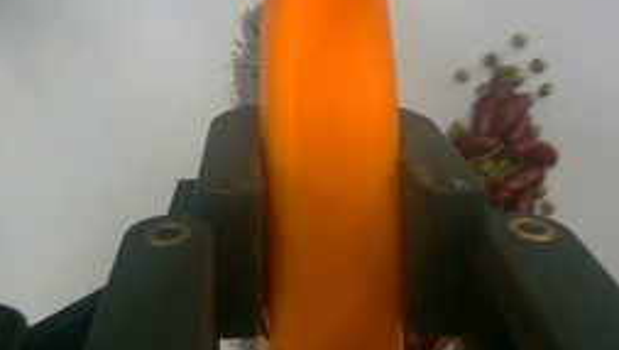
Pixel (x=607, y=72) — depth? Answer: 194 mm.
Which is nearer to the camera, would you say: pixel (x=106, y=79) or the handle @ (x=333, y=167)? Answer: The handle @ (x=333, y=167).
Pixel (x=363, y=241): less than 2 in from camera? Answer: No.
